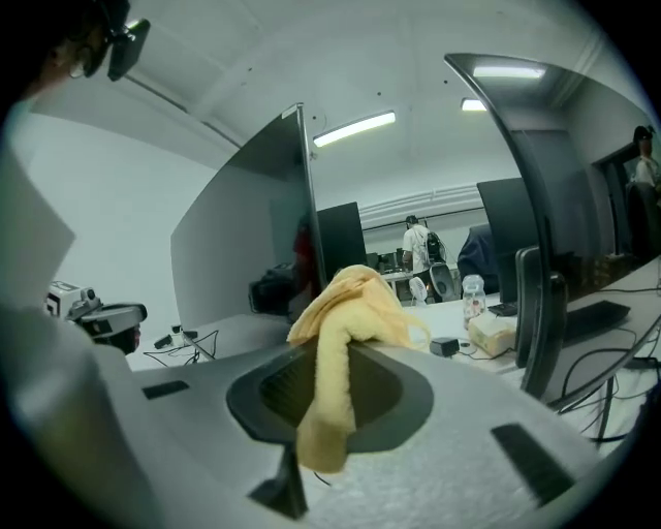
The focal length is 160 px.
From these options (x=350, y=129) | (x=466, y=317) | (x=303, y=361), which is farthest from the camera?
(x=350, y=129)

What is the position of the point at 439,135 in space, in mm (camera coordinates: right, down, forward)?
(2116, -2429, 2203)

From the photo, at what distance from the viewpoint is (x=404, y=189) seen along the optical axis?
2819 mm

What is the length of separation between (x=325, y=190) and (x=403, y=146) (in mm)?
1963

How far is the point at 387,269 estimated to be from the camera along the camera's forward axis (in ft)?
10.605

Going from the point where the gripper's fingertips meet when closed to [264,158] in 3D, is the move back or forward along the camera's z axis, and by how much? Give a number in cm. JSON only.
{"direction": "forward", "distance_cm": 5.6}

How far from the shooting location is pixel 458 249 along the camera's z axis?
8.799ft

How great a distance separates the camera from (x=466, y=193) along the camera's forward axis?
7.093ft

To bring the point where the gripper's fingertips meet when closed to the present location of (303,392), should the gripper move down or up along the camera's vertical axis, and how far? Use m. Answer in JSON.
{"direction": "down", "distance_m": 0.033}

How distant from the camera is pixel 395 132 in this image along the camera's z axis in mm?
2304

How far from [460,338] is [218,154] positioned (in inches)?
131.89

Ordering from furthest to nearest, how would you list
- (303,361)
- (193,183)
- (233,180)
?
(193,183)
(233,180)
(303,361)

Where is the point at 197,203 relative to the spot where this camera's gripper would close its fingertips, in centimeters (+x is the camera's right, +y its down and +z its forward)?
(-27.2, -17.1, 14.9)

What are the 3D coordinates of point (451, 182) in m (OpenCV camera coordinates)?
(2.357, -1.513, 2.422)

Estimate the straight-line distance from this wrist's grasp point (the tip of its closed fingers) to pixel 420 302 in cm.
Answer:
88.2

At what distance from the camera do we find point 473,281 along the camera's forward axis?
15.28 inches

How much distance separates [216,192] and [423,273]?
88.46 inches

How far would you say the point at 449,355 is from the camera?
28.8cm

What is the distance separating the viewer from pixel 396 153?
2.811 meters

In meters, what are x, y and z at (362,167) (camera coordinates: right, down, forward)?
(0.672, -2.030, 3.129)

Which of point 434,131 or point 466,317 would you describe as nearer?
point 466,317

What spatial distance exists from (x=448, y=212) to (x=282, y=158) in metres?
3.683

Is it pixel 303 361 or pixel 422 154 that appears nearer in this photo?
pixel 303 361

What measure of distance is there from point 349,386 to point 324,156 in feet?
11.924

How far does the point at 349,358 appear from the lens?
0.283 feet

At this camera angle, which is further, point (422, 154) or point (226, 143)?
point (422, 154)

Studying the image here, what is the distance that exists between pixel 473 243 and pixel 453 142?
3352mm
